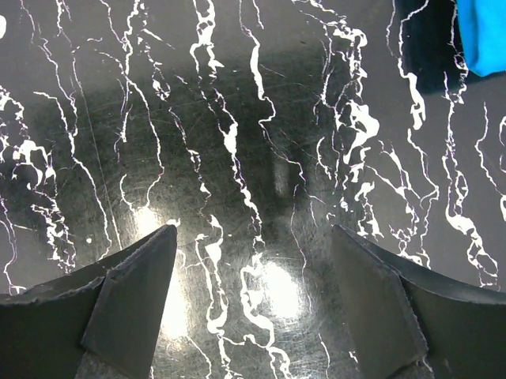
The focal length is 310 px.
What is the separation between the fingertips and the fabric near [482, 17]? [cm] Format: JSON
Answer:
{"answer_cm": 24.3}
